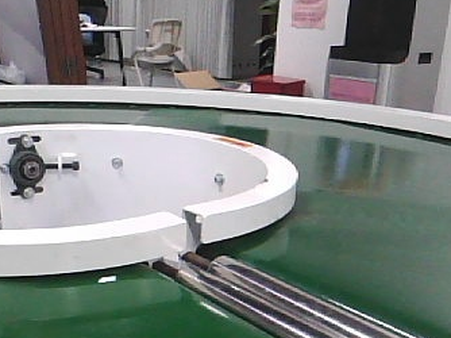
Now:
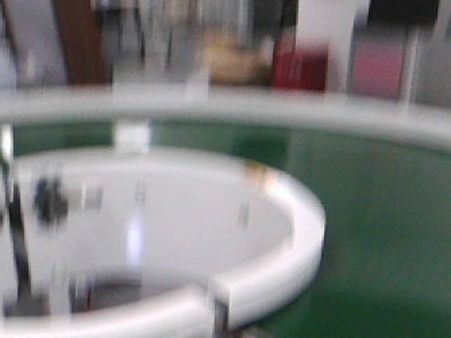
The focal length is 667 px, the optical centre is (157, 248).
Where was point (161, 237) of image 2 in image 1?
[137, 203]
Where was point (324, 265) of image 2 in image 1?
[297, 209]
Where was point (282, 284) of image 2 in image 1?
[256, 212]
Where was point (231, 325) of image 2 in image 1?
[204, 239]
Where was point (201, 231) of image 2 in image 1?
[177, 197]
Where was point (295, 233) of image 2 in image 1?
[269, 175]
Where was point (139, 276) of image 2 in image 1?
hidden
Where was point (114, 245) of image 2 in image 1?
[89, 212]
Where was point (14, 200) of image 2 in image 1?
out of view
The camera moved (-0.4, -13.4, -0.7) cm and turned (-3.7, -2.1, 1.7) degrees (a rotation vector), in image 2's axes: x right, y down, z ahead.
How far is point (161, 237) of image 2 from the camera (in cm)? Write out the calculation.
Match in image 1: (137, 203)
Lens distortion: small
Without the rotation = (137, 203) rotated by (3.7, 2.1, -1.7) degrees = (159, 160)
Parallax in y = 160 − 237 = -77 px
Pixels from centre = 160 − 248 = -88 px
Depth = (focal length × move down − pixels from centre × move ahead) / parallax = (667 × (-13.4) − (-88) × (-0.7)) / (-77) = (-8937.8 − 61.6) / (-77) = -8999.4 / (-77) = 116.9 cm
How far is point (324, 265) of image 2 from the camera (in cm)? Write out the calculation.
Match in image 1: (297, 209)
Lens distortion: small
Without the rotation = (297, 209) rotated by (3.7, 2.1, -1.7) degrees = (322, 160)
Parallax in y = 160 − 265 = -105 px
Pixels from centre = 160 − 248 = -88 px
Depth = (focal length × move down − pixels from centre × move ahead) / parallax = (667 × (-13.4) − (-88) × (-0.7)) / (-105) = (-8937.8 − 61.6) / (-105) = -8999.4 / (-105) = 85.7 cm
